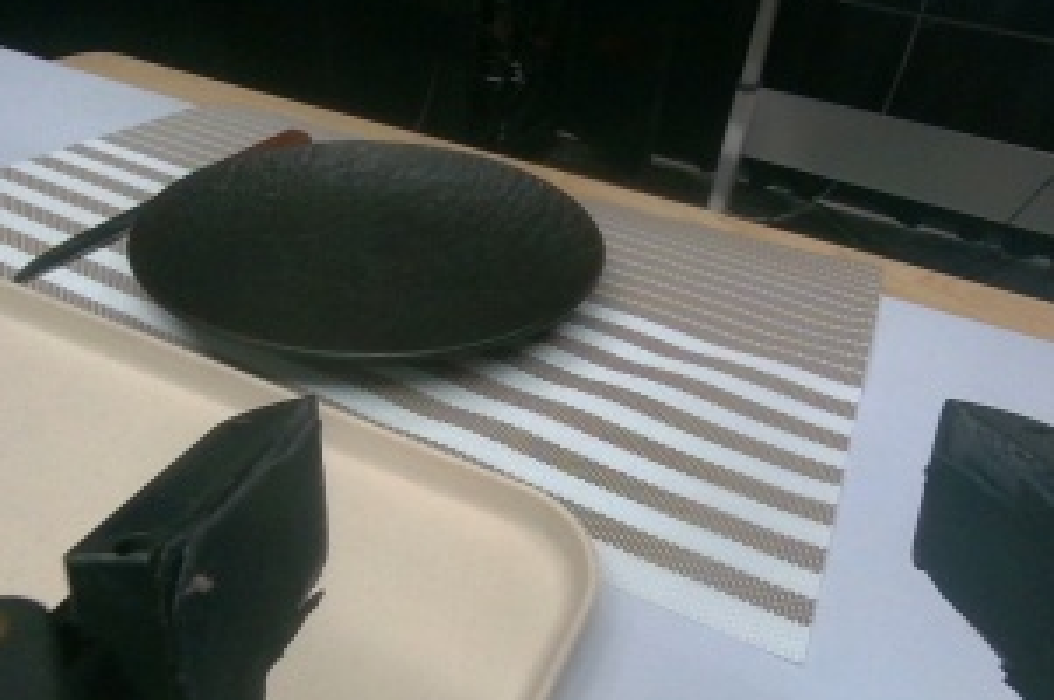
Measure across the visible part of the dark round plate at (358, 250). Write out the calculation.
Actual size: about 20.2 cm
Opposite edges: (131, 250), (604, 250)
Size in pixels = 604 - 131 = 473 px
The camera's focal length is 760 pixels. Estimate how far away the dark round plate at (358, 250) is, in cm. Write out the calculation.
Distance = focal length * actual size / size in pixels = 760 * 20.2 / 473 = 32.5 cm
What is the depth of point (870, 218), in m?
2.04
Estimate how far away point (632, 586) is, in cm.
23.1
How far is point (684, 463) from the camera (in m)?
0.28
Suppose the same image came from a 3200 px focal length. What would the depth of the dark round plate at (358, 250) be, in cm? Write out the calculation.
Distance = focal length * actual size / size in pixels = 3200 * 20.2 / 473 = 136.7 cm
